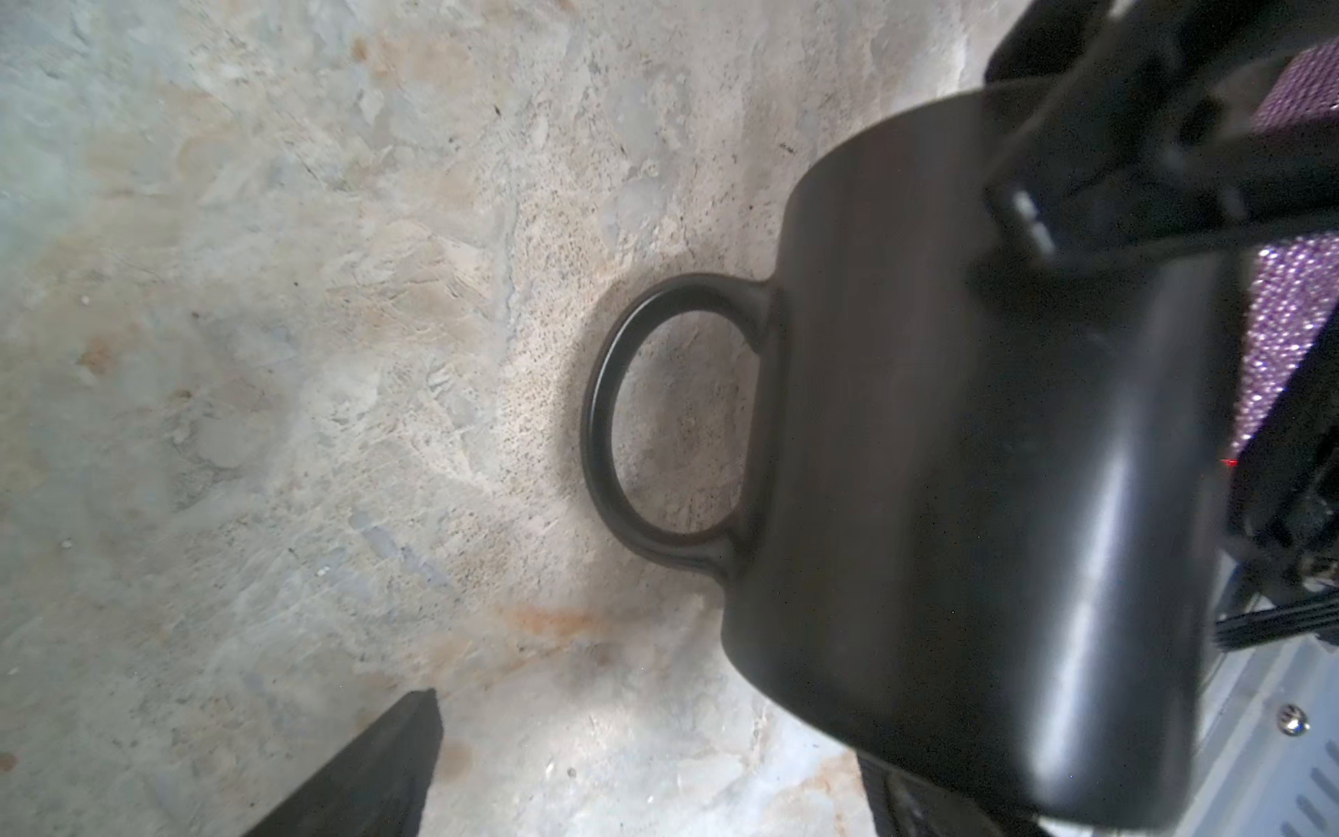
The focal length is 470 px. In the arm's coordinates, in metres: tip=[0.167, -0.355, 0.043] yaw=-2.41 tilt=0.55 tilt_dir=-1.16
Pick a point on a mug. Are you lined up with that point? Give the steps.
Mug: pixel (959, 553)
Spot straight below the gripper: (628, 643)
Error right in the image: about 0.042 m
Error up in the image: about 0.032 m
Image right, in the arm's axes = (cos(yaw), sin(yaw)) = (cos(-2.41), sin(-2.41)) = (-0.744, -0.668)
Image up, in the arm's axes = (-sin(yaw), cos(yaw)) = (0.668, -0.744)
Move = error right * image right + error up * image up = 0.042 * (-0.744, -0.668) + 0.032 * (0.668, -0.744) = (-0.010, -0.052) m
Target = tip + move = (0.167, -0.355) + (-0.010, -0.052) = (0.157, -0.407) m
Distance to move = sqrt((-0.010)^2 + (-0.052)^2) = 0.053 m
Lined up (within 0.02 m)? 0.053 >= 0.02, so no
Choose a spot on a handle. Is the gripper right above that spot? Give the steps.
Handle: pixel (704, 550)
Spot straight below the gripper: (628, 643)
Error right in the image: about 0.016 m
Error up in the image: about 0.026 m
Image right, in the arm's axes = (cos(yaw), sin(yaw)) = (cos(-2.41), sin(-2.41)) = (-0.744, -0.668)
Image up, in the arm's axes = (-sin(yaw), cos(yaw)) = (0.668, -0.744)
Move = error right * image right + error up * image up = 0.016 * (-0.744, -0.668) + 0.026 * (0.668, -0.744) = (0.005, -0.030) m
Target = tip + move = (0.167, -0.355) + (0.005, -0.030) = (0.172, -0.385) m
Distance to move = sqrt(0.005^2 + (-0.030)^2) = 0.030 m
Lined up (within 0.02 m)? 0.030 >= 0.02, so no
